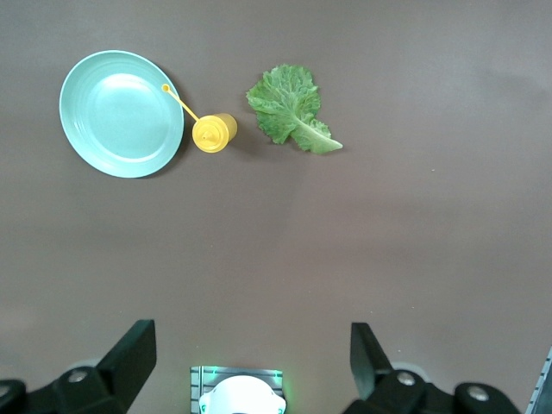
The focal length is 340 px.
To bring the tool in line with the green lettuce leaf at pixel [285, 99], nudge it right.
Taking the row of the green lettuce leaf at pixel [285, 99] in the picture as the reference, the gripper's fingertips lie below it.
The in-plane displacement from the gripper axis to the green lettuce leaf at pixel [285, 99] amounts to 2.6 centimeters right and 19.1 centimeters up.
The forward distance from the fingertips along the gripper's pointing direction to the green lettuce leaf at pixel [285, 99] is 39.9 centimeters.
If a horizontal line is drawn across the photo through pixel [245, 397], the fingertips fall above it.
